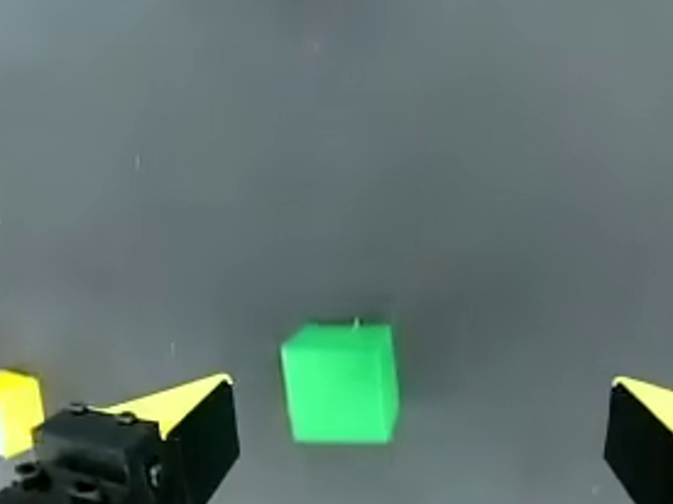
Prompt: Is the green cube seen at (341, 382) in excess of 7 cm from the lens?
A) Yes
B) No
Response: A)

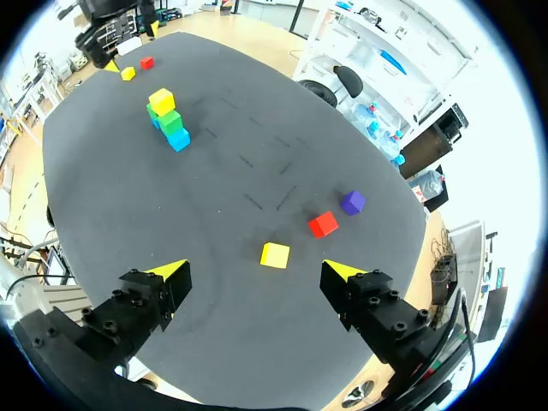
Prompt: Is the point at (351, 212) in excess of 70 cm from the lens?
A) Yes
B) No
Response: B)

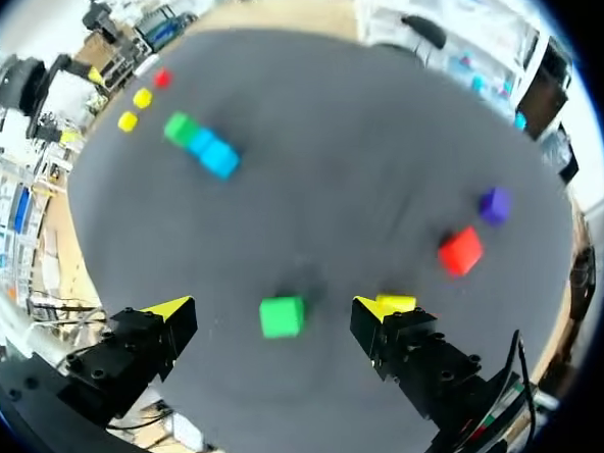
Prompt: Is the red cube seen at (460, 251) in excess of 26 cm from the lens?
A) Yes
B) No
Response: B)

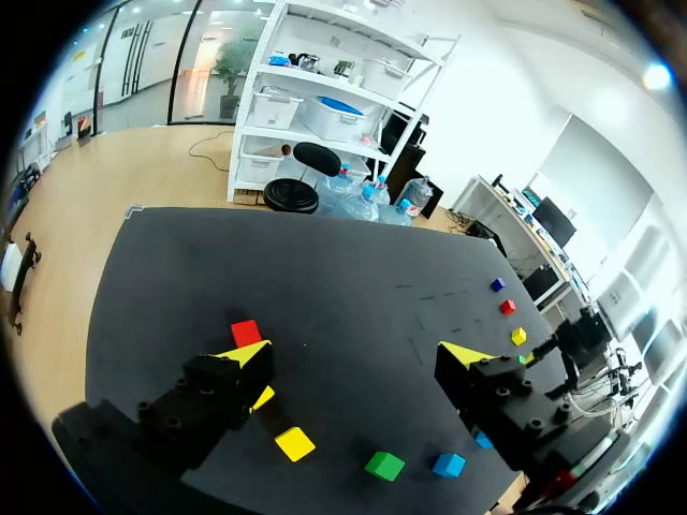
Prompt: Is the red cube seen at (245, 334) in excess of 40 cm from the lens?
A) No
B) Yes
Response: A)

